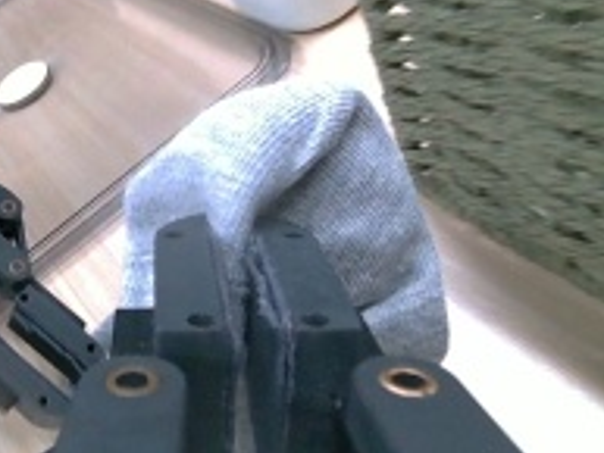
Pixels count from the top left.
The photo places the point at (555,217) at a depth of 19.0 cm.
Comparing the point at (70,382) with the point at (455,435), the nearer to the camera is the point at (455,435).
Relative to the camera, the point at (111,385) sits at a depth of 6.5 cm.
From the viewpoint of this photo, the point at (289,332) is 7.8 cm away.
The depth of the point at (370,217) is 12.3 cm.
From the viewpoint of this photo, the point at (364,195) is 12.2 cm away.
